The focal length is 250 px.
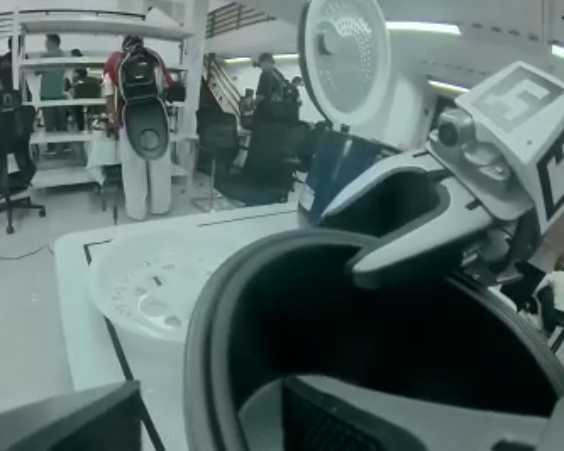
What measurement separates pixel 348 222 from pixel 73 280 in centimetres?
34.1

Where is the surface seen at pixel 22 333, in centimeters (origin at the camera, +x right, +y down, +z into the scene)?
(-125.3, 51.6, 76.9)

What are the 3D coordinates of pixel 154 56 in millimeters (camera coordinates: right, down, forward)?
(-800, -1209, 1485)

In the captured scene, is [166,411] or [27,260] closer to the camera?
[166,411]

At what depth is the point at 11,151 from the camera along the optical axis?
1.251 m

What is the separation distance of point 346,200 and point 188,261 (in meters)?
0.242

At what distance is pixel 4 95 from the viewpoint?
105.8 centimetres

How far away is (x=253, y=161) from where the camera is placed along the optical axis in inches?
87.75

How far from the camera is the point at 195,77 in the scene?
3145 mm

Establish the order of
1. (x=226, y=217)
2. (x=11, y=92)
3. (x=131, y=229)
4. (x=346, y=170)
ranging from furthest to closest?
(x=11, y=92) > (x=226, y=217) > (x=131, y=229) > (x=346, y=170)

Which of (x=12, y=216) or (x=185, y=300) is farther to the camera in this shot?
(x=12, y=216)

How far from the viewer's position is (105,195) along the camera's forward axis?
2.304 m

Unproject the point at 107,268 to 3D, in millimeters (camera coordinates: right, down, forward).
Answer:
(-222, 52, 273)

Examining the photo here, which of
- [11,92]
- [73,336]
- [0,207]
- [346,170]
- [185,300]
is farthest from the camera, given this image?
[0,207]

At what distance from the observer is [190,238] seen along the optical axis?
1.338ft

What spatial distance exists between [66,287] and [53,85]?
371.9cm

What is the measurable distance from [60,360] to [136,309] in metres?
1.088

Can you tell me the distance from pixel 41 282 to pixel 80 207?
115.8 centimetres

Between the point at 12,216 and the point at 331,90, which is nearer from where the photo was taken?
the point at 331,90

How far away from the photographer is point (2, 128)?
3.691 feet

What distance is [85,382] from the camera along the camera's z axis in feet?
0.513

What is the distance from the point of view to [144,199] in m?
2.033

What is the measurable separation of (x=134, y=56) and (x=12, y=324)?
5.999 ft
